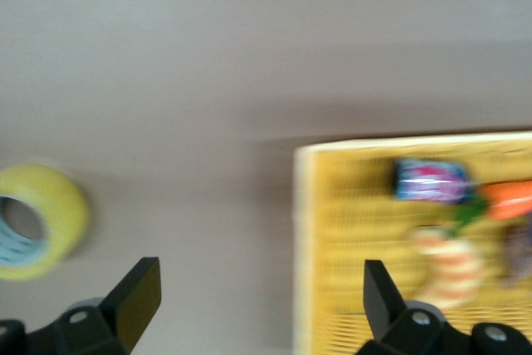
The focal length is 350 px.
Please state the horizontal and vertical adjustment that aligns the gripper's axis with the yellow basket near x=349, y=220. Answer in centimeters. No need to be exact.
Right 9 centimetres, then down 6 centimetres
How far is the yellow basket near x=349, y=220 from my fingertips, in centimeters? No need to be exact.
26 centimetres
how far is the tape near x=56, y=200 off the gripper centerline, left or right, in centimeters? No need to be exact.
Left 23 centimetres
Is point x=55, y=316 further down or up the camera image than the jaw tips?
Down
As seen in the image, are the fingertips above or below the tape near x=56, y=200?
Below
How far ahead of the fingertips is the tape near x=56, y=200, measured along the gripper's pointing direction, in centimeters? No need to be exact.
20 centimetres
